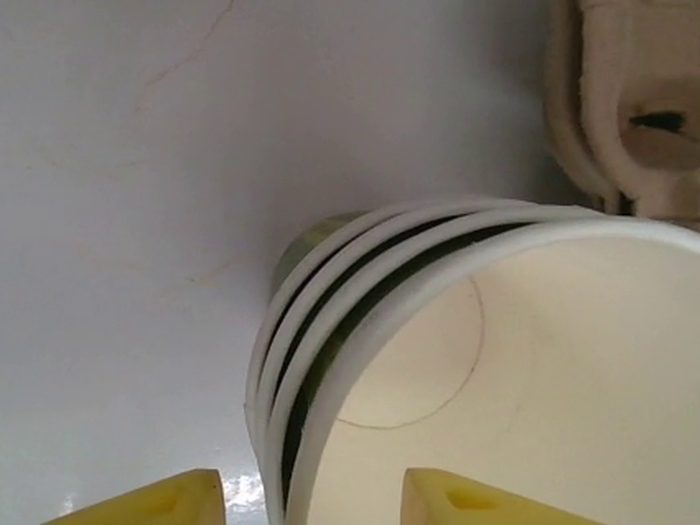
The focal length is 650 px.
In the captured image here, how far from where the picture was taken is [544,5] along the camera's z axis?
24.8 cm

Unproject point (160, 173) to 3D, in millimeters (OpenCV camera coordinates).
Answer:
(-68, -32, 229)

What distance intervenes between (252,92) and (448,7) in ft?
0.260

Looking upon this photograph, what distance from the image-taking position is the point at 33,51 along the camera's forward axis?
21.4cm

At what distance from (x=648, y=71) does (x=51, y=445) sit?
25.5cm

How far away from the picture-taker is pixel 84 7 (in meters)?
0.216

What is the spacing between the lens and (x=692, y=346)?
0.381ft

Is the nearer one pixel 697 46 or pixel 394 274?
pixel 394 274

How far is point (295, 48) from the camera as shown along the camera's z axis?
9.14 inches

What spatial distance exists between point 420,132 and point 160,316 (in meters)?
0.120

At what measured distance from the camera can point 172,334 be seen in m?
0.239

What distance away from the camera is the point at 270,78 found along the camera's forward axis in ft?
0.761

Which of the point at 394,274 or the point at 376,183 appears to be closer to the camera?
the point at 394,274

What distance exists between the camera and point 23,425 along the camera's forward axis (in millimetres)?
233

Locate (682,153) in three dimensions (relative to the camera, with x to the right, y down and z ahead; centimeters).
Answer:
(10.4, -3.4, 21.1)

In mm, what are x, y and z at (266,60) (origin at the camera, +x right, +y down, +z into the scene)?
(-30, -73, 231)

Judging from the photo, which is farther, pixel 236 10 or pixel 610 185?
pixel 236 10

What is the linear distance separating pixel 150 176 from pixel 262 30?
2.60 inches

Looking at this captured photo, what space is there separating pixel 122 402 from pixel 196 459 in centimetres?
3.7

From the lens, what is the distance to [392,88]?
0.241 meters

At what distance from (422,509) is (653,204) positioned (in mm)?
153

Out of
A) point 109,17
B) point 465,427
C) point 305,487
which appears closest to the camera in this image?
point 305,487

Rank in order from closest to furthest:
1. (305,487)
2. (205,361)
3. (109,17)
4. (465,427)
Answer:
(305,487) → (465,427) → (109,17) → (205,361)
